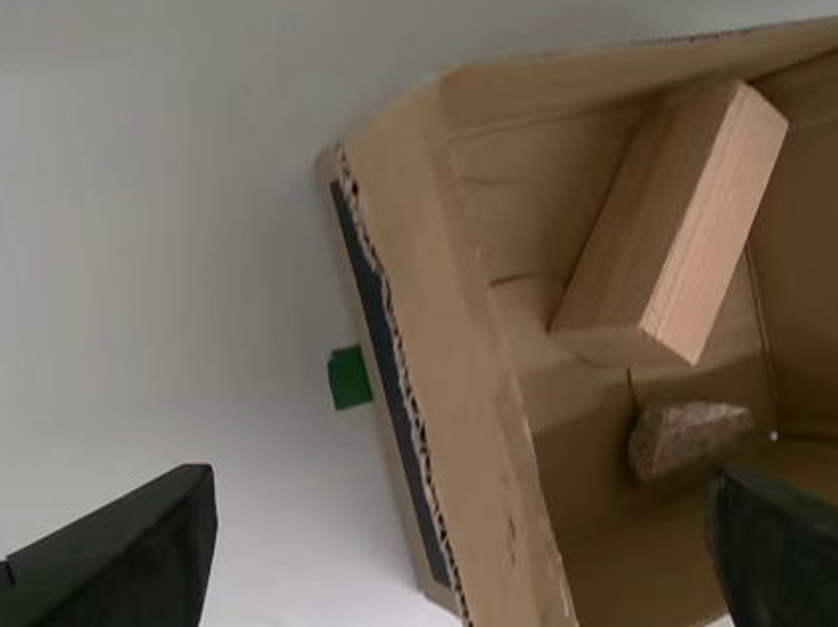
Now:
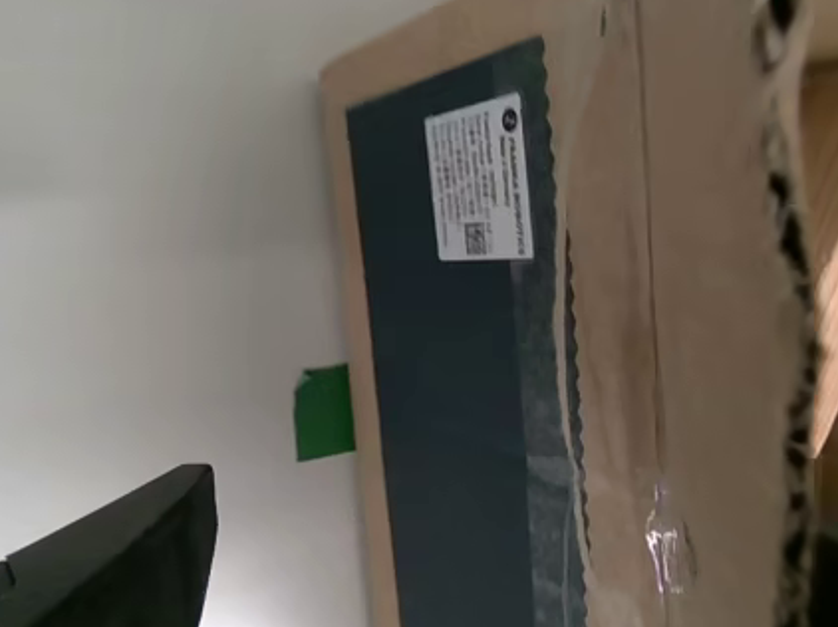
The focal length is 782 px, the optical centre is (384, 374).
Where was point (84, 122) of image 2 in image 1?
[175, 218]
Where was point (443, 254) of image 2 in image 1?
hidden
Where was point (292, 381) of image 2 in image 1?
[324, 358]
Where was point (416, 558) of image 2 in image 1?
[414, 462]
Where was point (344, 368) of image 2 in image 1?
[358, 347]
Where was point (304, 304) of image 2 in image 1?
[325, 309]
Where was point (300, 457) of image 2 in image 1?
[338, 407]
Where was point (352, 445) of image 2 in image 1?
[371, 398]
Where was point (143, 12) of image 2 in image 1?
[201, 147]
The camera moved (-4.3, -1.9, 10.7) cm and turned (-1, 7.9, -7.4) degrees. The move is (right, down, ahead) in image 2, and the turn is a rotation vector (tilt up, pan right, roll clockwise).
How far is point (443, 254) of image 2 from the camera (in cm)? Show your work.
In image 1: hidden, so can't triangulate
Depth by eye ~ 16.7 cm
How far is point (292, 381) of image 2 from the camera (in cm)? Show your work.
In image 1: (324, 358)
Lens distortion: small
Without the rotation = (324, 358) rotated by (1, -7.9, 7.4) degrees = (217, 329)
Shift in x = 217 - 292 = -75 px
Pixels from centre = 217 - 384 = -167 px
Depth = (focal length * move right - pixels from centre * move ahead) / shift = (782 * (-4.3) - (-167) * 10.7) / (-75) = (-3362.6 - (-1786.9)) / (-75) = -1575.7 / (-75) = 21.0 cm
